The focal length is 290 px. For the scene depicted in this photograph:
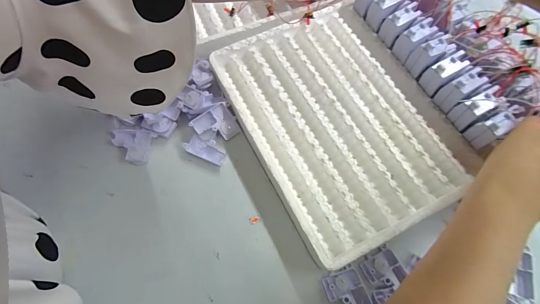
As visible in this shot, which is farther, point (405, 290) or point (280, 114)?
point (280, 114)

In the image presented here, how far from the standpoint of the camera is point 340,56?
0.38 m

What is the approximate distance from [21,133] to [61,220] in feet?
0.47

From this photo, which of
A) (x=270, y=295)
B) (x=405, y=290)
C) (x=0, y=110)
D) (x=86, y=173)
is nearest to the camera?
(x=405, y=290)

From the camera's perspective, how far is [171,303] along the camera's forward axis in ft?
0.93

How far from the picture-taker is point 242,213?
32.1 centimetres

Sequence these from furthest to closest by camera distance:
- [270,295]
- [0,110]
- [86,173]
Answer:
[0,110]
[86,173]
[270,295]

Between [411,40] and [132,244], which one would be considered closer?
[132,244]

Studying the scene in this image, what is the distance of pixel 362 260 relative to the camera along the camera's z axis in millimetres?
299

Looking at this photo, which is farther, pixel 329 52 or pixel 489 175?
pixel 329 52

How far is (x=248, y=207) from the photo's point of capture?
32.4 cm

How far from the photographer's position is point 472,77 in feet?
1.04

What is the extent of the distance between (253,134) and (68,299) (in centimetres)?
22.9

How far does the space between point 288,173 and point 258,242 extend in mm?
82

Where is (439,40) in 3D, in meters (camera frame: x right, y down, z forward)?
(0.191, -0.126, 0.335)

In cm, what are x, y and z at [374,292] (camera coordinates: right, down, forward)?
(10.4, 14.0, 28.7)

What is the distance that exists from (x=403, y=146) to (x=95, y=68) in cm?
31.7

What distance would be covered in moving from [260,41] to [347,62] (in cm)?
11.5

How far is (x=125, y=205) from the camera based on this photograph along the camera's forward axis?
1.064ft

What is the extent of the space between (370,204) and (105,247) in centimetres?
28.8

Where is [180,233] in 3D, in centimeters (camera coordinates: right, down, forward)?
(-9.9, 9.0, 31.3)

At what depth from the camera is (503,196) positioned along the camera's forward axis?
221 mm

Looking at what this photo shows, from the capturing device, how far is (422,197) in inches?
12.07
